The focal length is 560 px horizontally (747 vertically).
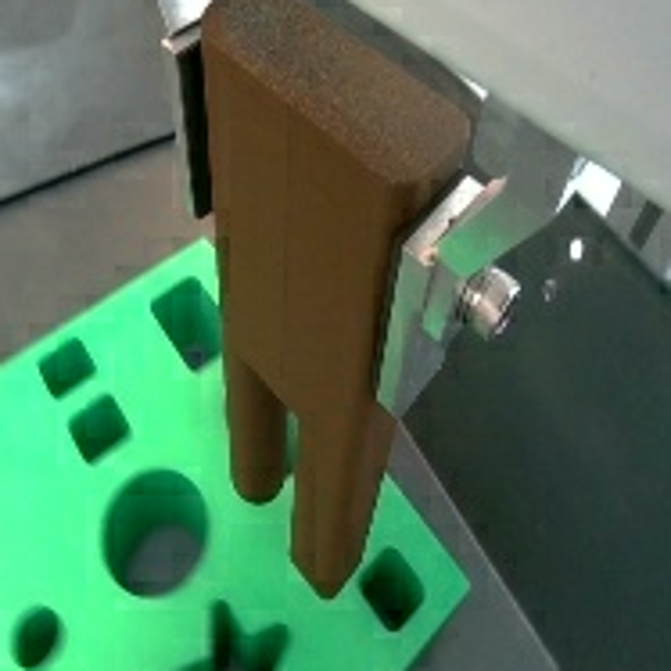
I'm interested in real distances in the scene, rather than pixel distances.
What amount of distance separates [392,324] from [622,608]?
0.231 m

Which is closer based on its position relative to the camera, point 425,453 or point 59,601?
point 59,601

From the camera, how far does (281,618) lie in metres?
0.253

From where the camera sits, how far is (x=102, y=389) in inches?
11.80

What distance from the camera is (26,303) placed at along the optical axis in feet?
1.261

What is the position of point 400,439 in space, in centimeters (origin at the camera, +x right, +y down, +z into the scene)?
(4.2, 5.1, 37.1)

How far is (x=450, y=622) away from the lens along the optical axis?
1.033ft

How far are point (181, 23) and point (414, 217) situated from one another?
0.068 m

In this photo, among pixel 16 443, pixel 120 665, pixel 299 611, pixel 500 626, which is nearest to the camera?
pixel 120 665

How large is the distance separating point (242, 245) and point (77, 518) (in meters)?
0.176

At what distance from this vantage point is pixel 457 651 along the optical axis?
30.7 cm

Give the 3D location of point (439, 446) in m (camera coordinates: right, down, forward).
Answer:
(0.065, 0.053, 0.358)

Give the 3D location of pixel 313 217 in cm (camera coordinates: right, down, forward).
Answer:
(-0.5, -1.9, 12.2)

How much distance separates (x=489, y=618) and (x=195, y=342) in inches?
8.92

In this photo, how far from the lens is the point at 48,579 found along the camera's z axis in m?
0.244

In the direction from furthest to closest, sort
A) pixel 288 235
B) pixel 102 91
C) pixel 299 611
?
1. pixel 102 91
2. pixel 299 611
3. pixel 288 235

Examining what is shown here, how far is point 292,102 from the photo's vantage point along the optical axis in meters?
0.113

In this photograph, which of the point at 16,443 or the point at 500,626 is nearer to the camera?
the point at 16,443

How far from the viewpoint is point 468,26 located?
7.7 centimetres

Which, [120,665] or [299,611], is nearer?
[120,665]

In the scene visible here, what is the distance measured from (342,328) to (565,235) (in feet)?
0.628

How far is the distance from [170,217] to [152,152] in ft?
0.219

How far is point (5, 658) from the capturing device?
0.225m
